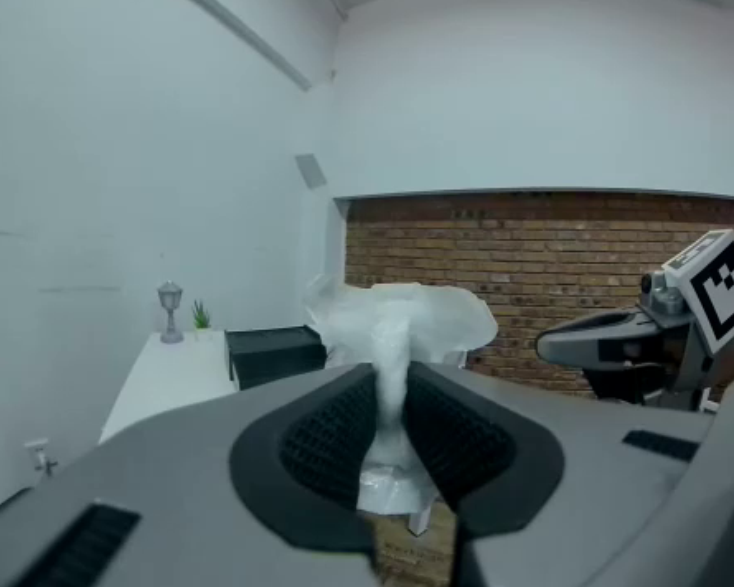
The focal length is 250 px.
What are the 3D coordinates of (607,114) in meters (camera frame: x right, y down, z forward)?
(1.457, -1.017, 0.849)

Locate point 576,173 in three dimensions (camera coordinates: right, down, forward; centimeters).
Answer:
(118.8, -63.4, 101.8)

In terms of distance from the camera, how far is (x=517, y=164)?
45.07 inches

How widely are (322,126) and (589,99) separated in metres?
1.78

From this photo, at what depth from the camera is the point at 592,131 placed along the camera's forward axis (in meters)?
0.92

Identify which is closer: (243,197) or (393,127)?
(243,197)

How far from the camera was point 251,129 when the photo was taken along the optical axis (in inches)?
44.75

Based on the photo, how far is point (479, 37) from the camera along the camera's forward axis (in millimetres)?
1054

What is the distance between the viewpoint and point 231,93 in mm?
960

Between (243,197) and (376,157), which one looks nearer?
(243,197)

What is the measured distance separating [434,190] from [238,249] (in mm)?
1165

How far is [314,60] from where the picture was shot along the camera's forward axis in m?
1.31

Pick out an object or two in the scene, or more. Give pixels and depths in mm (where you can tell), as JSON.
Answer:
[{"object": "paper", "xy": [403, 317]}, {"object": "box", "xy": [272, 356], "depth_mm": 644}]

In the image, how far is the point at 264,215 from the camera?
1.36 meters

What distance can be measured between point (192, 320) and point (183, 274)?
0.22 metres

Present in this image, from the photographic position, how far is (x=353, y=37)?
4.631 ft

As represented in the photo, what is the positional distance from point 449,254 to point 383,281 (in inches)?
19.32
